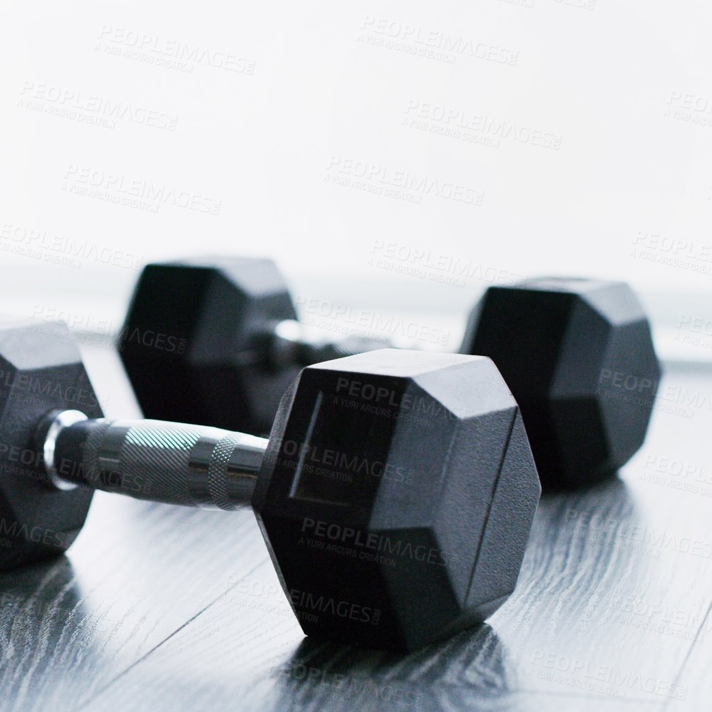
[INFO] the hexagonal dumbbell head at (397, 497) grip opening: 10.3 centimeters
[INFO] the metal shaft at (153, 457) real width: 3.0 centimeters
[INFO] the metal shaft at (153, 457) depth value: 73.0 centimeters
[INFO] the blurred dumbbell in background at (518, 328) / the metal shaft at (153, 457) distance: 24.1 centimeters
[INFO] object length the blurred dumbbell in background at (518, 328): 25.4 centimeters
